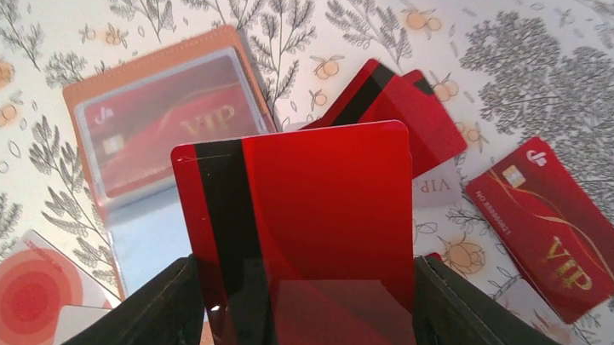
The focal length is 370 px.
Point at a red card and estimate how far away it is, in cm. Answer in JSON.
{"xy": [579, 263], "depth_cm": 19.0}
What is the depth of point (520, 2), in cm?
22.3
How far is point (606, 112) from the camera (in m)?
0.208
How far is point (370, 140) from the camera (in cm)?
8.0
